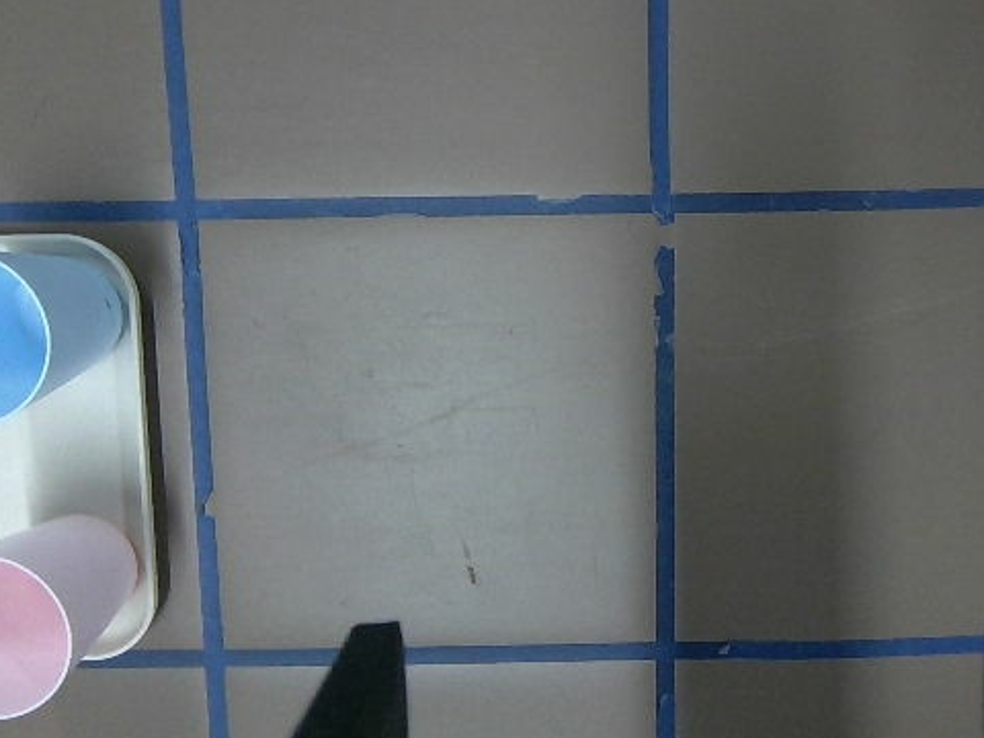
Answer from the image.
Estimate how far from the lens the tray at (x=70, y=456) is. 49.1cm.
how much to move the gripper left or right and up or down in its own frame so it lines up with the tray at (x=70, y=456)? Left by 29.6cm / down by 6.0cm.
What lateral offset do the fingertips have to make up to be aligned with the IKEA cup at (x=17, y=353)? Left by 30.0cm.
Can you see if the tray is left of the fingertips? Yes.
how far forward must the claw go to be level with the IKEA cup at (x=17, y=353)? 29.6cm.
